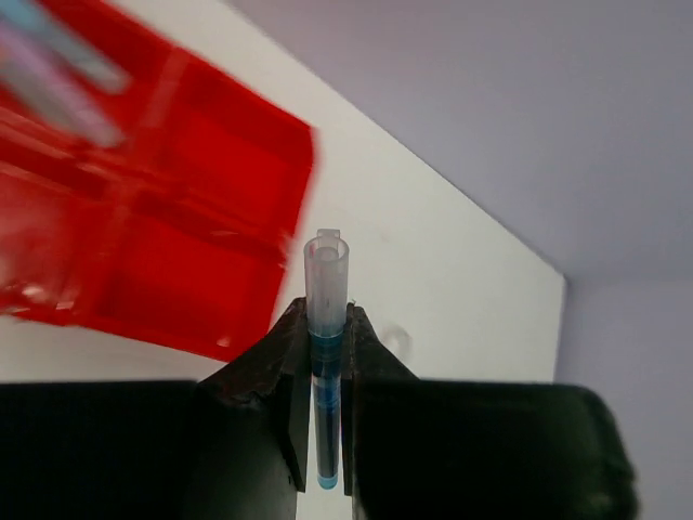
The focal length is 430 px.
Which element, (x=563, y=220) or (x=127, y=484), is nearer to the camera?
(x=127, y=484)

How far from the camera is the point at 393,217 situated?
0.610 meters

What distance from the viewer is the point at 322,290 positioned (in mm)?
110

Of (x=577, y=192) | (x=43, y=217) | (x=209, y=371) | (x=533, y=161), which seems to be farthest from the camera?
(x=577, y=192)

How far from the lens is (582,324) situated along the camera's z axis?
2.925ft

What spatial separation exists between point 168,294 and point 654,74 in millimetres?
535

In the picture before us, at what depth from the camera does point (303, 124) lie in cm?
43.0

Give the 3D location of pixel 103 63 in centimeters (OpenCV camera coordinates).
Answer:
(-21.9, -18.1, 37.9)

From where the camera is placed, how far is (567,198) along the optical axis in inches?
26.51

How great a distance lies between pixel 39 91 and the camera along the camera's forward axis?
0.344 metres

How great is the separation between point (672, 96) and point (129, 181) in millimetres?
542

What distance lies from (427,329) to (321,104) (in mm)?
350

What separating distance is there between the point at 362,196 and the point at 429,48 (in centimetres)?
19.7

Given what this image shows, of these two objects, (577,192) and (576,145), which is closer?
(576,145)

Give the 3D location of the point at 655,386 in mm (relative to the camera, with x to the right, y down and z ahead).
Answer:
(556, 220, 756)

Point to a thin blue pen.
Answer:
[326,358]

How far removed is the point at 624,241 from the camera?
75.8 centimetres

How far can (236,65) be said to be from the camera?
0.475 metres
